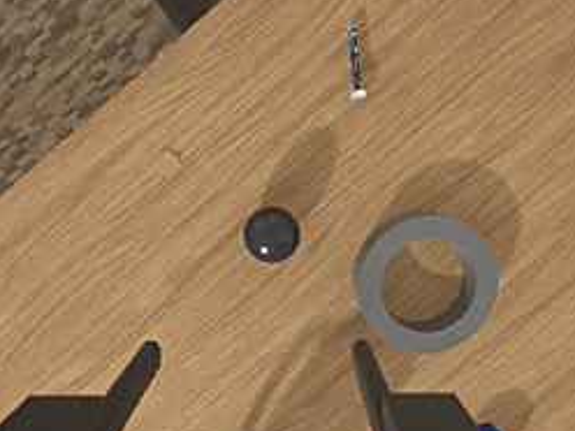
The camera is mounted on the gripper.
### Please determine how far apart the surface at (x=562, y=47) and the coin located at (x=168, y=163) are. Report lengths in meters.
0.320 meters.

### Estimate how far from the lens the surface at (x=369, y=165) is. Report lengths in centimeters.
38.9 centimeters.

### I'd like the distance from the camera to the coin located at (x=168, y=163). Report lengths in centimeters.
37.5 centimeters.

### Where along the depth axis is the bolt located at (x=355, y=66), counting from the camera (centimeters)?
36.6 centimeters.

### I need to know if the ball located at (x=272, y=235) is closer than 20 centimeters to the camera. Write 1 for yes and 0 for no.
0

